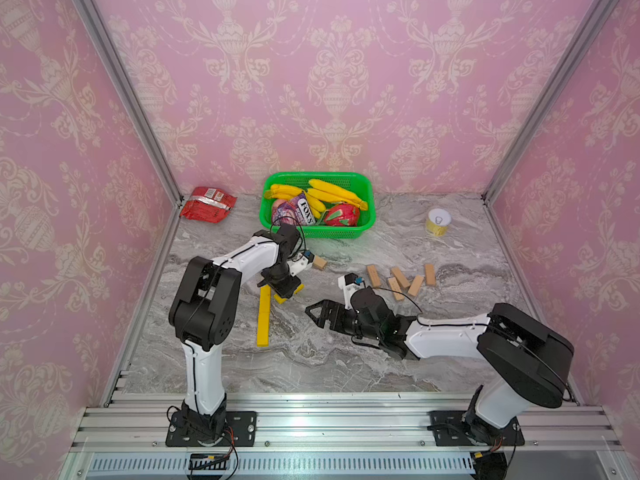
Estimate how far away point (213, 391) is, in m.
0.63
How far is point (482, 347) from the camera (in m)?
0.47
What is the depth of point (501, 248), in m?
1.09
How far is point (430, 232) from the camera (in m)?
1.11
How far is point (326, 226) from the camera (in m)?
1.10
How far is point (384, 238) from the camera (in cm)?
111.0
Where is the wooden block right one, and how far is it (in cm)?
(374, 276), 100.1 cm
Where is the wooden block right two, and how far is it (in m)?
(402, 281), 0.991 m
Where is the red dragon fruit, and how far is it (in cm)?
(344, 214), 105.8 cm
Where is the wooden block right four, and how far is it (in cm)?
(430, 268), 103.1 cm
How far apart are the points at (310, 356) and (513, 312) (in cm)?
52.9
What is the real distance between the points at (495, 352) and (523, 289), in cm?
69.0
